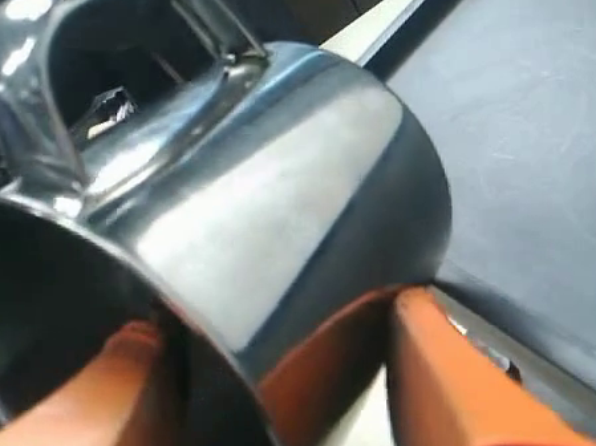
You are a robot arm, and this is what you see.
Find which of the spot at x=86, y=328 and the mug @ x=272, y=185 lies farther from the camera.
Measured from the camera, the farther of the spot at x=86, y=328 and the mug @ x=272, y=185 is the spot at x=86, y=328.
Estimate depth: the spot at x=308, y=86. Round it.
The estimated depth of the spot at x=308, y=86 from the camera is 0.12 m.
If you stretched a string from the mug @ x=272, y=185 straight to the spot at x=173, y=259, how long would it be? Round it.
The segment joining the mug @ x=272, y=185 and the spot at x=173, y=259 has a length of 0.02 m.
What is the depth value of the spot at x=173, y=259? Round it.
The spot at x=173, y=259 is at a depth of 0.09 m.
Say whether the spot at x=394, y=179 is located less than 0.2 m from the camera that shot this.
yep
